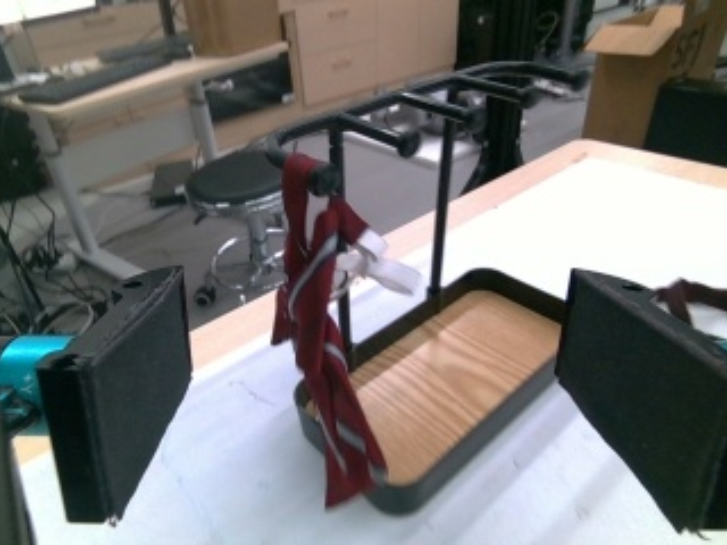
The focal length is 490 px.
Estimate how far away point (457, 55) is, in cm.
354.7
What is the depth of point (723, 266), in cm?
41.8
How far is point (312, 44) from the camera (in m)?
2.88
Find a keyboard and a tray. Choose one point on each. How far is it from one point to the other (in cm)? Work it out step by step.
Keyboard: at (55, 91), depth ≈ 120.3 cm
Tray: at (453, 366), depth ≈ 33.5 cm
Gap in the image plane ≈ 90.3 cm
Depth gap = 120.3 − 33.5 = 86.8 cm
Straight-line distance = √(gap in the image plane² + depth gap²) = √(90.3² + 86.8²) = 125.3 cm
